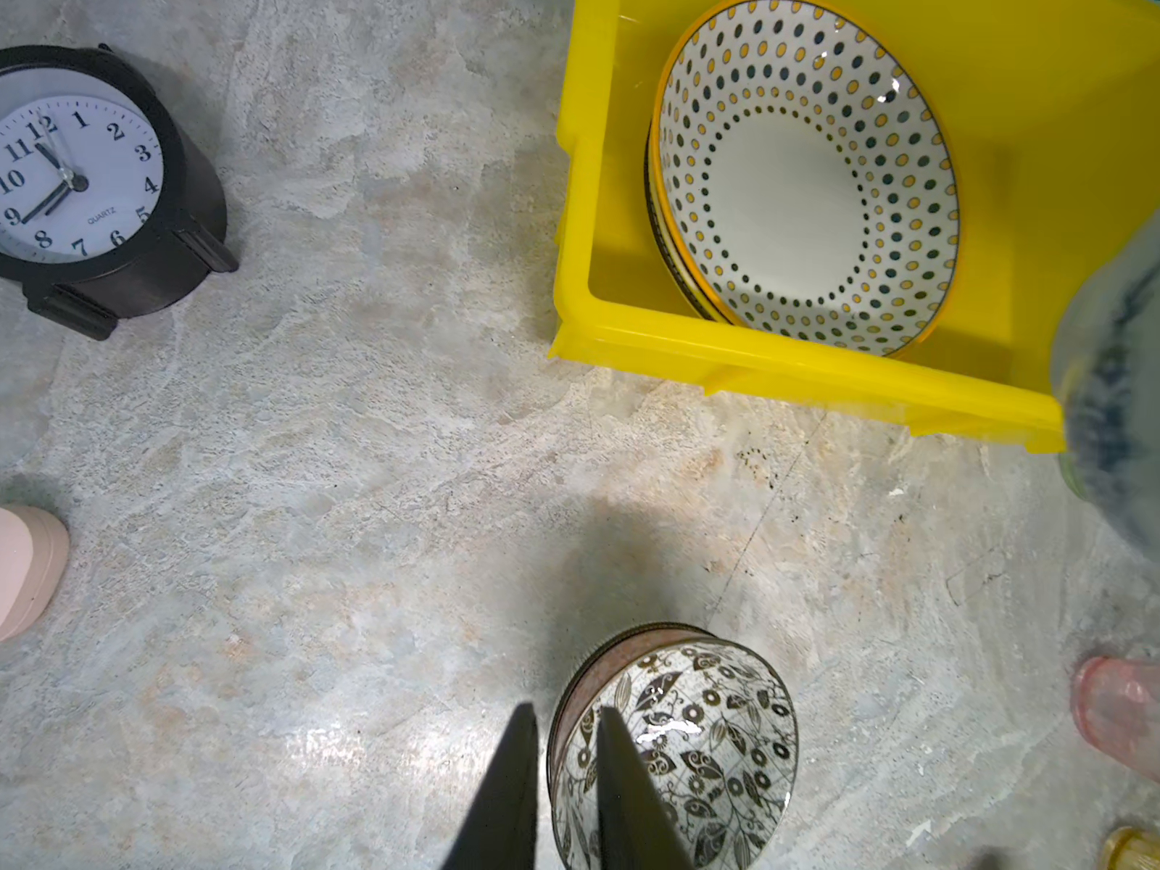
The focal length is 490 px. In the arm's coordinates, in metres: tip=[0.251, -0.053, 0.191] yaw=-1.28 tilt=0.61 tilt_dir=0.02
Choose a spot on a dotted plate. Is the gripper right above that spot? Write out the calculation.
Dotted plate: at (803, 183)
Spot straight below the gripper: (497, 586)
Offset right in the image: about 0.181 m
Offset up in the image: about 0.225 m
Image right, in the arm's axes = (cos(yaw), sin(yaw)) = (cos(-1.28), sin(-1.28)) = (0.287, -0.958)
Image up, in the arm's axes = (-sin(yaw), cos(yaw)) = (0.958, 0.287)
Move = offset right * image right + offset up * image up = 0.181 * (0.287, -0.958) + 0.225 * (0.958, 0.287) = (0.267, -0.109) m
Target = tip + move = (0.251, -0.053) + (0.267, -0.109) = (0.518, -0.162) m
Length of the move = sqrt(0.267^2 + (-0.109)^2) = 0.288 m
Lined up (within 0.02 m)? 0.288 >= 0.02, so no
